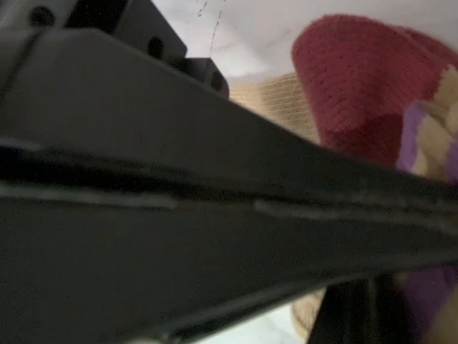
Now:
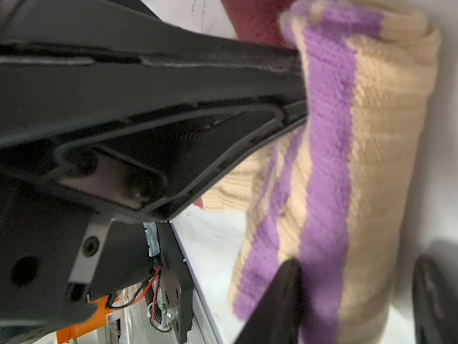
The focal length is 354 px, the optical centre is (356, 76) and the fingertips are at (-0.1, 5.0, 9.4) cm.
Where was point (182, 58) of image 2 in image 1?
[314, 201]
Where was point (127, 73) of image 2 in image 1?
[233, 225]
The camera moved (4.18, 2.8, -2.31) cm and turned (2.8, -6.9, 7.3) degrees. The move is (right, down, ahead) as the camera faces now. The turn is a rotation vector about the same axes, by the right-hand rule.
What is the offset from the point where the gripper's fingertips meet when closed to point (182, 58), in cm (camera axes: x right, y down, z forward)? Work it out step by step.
Match in image 1: (314, 201)
Lens distortion: small
Corrected for the turn = (314, 201) rotated by (-2.8, 6.9, -7.3) degrees = (374, 222)
Disparity in x = 374 - 182 = 192 px
Pixels from centre = 374 - 356 = 18 px
Depth = (focal length * move right - pixels from centre * move ahead) / disparity = (354 * 4.18 - 18 * (-2.31)) / 192 = (1479.72 - (-41.58)) / 192 = 1521.3 / 192 = 7.9 cm
Right of the camera = (x - centre x) * depth / focal length = (182 - 356) * 7.9 / 354 = -3.9 cm
Down from the camera = (y - centre y) * depth / focal length = (58 - 76) * 7.9 / 354 = -0.4 cm
From the fingertips = (right, down, depth) - fingertips = (-3.9, -0.4, 7.9) - (-0.1, 5.0, 9.4) = (-3.8, -5.4, -1.5) cm
If I closed now, would that point be between the fingertips? no
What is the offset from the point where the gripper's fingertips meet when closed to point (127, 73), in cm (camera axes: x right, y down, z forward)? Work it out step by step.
Match in image 1: (233, 225)
Lens distortion: small
Corrected for the turn = (233, 225) rotated by (-2.8, 6.9, -7.3) degrees = (297, 253)
Disparity in y = 253 - 73 = 180 px
Pixels from centre = 253 - 76 = 177 px
Depth = (focal length * move down - pixels from centre * move ahead) / disparity = (354 * 2.8 - 177 * (-2.31)) / 180 = (991.2 - (-408.87)) / 180 = 1400.07 / 180 = 7.8 cm
Right of the camera = (x - centre x) * depth / focal length = (127 - 356) * 7.8 / 354 = -5.0 cm
Down from the camera = (y - centre y) * depth / focal length = (73 - 76) * 7.8 / 354 = -0.1 cm
From the fingertips = (right, down, depth) - fingertips = (-5.0, -0.1, 7.8) - (-0.1, 5.0, 9.4) = (-4.9, -5.1, -1.6) cm
If I closed now, would that point be between the fingertips? no
